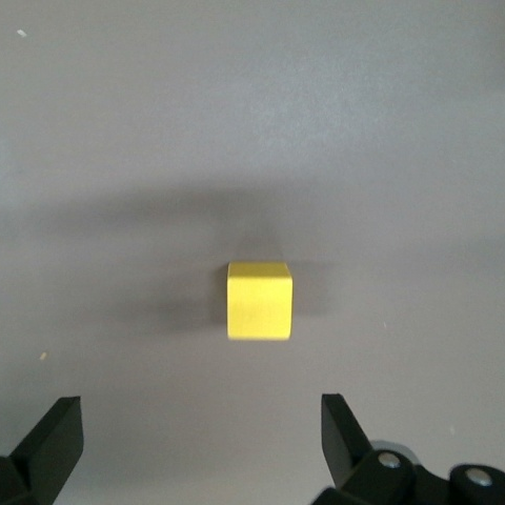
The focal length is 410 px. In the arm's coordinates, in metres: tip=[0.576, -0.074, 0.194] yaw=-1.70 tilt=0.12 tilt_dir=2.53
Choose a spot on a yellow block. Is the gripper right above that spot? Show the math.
Yellow block: at (260, 286)
Going straight down, the gripper lands at: (226, 271)
Gap right in the image: about 0.028 m
Gap up in the image: about 0.000 m
Image right, in the arm's axes = (cos(yaw), sin(yaw)) = (cos(-1.70), sin(-1.70)) = (-0.129, -0.992)
Image up, in the arm's axes = (-sin(yaw), cos(yaw)) = (0.992, -0.129)
Move = gap right * image right + gap up * image up = 0.028 * (-0.129, -0.992) + 0.000 * (0.992, -0.129) = (-0.004, -0.028) m
New position = tip + move = (0.576, -0.074) + (-0.004, -0.028) = (0.572, -0.102) m
Distance to move = sqrt((-0.004)^2 + (-0.028)^2) = 0.028 m
Lined up (within 0.02 m)? 0.028 >= 0.02, so no
